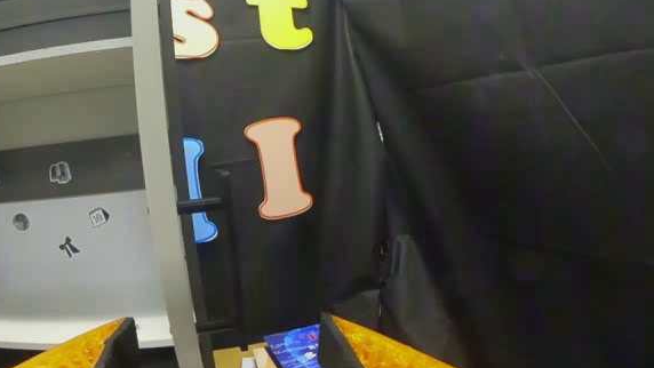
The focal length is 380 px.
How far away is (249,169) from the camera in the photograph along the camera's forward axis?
0.993 meters

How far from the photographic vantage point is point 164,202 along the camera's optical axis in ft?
0.573

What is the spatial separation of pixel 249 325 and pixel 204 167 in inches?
21.83

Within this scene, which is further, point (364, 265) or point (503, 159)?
point (364, 265)

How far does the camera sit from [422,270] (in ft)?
3.439

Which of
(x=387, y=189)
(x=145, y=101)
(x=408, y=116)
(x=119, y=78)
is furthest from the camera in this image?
(x=387, y=189)

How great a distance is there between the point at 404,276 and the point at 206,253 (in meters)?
0.585

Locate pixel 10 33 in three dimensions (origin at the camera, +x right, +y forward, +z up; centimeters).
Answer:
(-58.4, 45.2, 33.7)

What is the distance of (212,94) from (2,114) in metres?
0.557

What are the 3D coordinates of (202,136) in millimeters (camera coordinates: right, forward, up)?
(-326, 926, 144)

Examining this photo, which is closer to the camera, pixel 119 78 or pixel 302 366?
pixel 119 78

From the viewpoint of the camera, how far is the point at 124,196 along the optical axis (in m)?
0.620

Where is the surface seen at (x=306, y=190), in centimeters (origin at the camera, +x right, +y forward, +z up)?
(-5.7, 108.1, -2.1)

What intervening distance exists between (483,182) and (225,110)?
697 mm

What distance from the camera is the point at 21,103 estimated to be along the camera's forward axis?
1.641 feet

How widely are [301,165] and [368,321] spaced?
608 millimetres

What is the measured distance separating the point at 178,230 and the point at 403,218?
956 millimetres

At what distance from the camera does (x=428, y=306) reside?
101.0 cm

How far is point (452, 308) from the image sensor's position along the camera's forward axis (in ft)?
3.096

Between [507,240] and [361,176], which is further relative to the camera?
[361,176]

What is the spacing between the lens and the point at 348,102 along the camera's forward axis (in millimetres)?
1114

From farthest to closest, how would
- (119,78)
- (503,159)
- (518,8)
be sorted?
(503,159)
(518,8)
(119,78)

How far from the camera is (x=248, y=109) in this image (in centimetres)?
98.8
